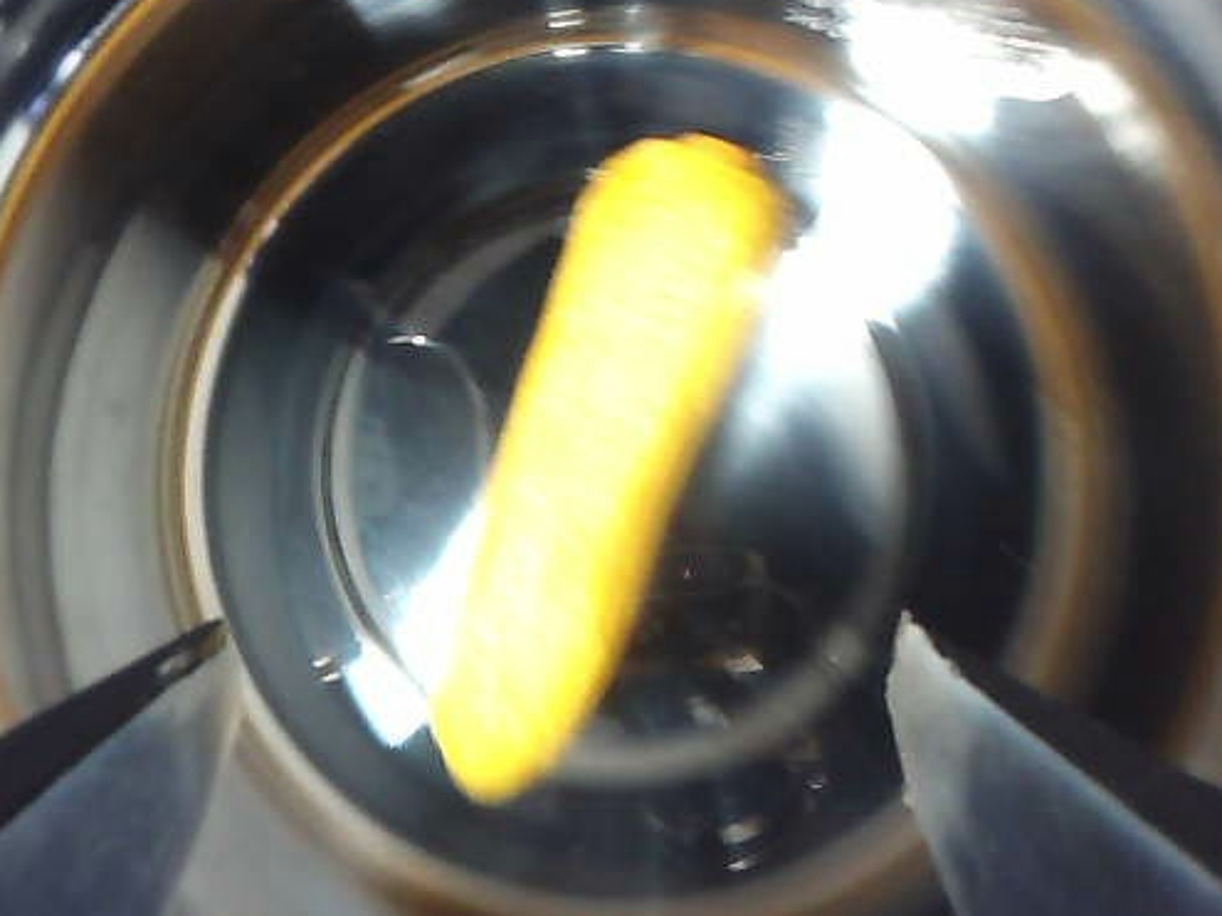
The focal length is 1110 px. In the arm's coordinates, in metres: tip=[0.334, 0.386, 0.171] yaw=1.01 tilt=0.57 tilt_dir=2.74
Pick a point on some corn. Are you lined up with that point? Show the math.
Corn: at (680, 220)
Spot straight below the gripper: (598, 650)
Gap right in the picture ≈ 0.015 m
Gap up in the picture ≈ 0.078 m
Picture right, in the arm's axes = (cos(yaw), sin(yaw)) = (cos(1.01), sin(1.01)) = (0.532, 0.847)
Picture up, in the arm's axes = (-sin(yaw), cos(yaw)) = (-0.847, 0.532)
Move = gap right × picture right + gap up × picture up = 0.015 × (0.532, 0.847) + 0.078 × (-0.847, 0.532) = (-0.058, 0.054) m
Target = tip + move = (0.334, 0.386) + (-0.058, 0.054) = (0.276, 0.440) m
Distance to move = √((-0.058)² + 0.054²) = 0.079 m
Lined up (within 0.02 m)? 0.079 ≥ 0.02, so no
